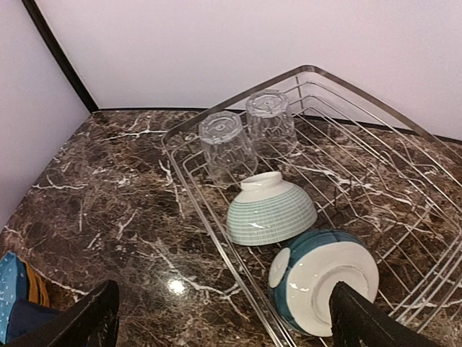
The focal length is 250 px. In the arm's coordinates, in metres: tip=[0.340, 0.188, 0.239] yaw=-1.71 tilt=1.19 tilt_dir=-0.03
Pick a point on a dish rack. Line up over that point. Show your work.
Dish rack: pixel (374, 173)
Going straight down, the gripper lands at: (272, 334)
Gap right in the image ~ 0.199 m
Gap up in the image ~ 0.222 m
Image right, in the arm's axes = (cos(yaw), sin(yaw)) = (cos(-1.71), sin(-1.71)) = (-0.139, -0.990)
Image up, in the arm's axes = (-sin(yaw), cos(yaw)) = (0.990, -0.139)
Move = gap right * image right + gap up * image up = 0.199 * (-0.139, -0.990) + 0.222 * (0.990, -0.139) = (0.192, -0.228) m
New position = tip + move = (0.340, 0.188) + (0.192, -0.228) = (0.532, -0.040) m
Distance to move = sqrt(0.192**2 + (-0.228)**2) = 0.298 m
Lined up before the move (within 0.02 m)? 0.298 >= 0.02, so no
